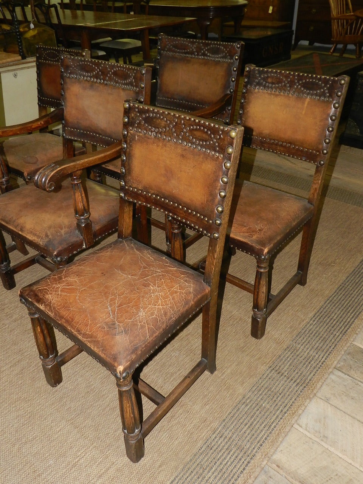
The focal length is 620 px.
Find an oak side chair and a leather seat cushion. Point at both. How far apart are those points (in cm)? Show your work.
Oak side chair: pixel (138, 273), depth ≈ 200.5 cm
Leather seat cushion: pixel (119, 301), depth ≈ 189.7 cm
Offset in the image plane ≈ 9.4 cm
Depth offset = 200.5 - 189.7 = 10.8 cm
Distance = sqrt(offset in the image plane^2 + depth offset^2) = sqrt(9.4^2 + 10.8^2) = 14.3 cm
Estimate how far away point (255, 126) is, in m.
2.49
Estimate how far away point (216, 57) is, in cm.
277.2
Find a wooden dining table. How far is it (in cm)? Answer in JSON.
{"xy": [110, 26], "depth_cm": 475.1}
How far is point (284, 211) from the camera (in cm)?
237.7
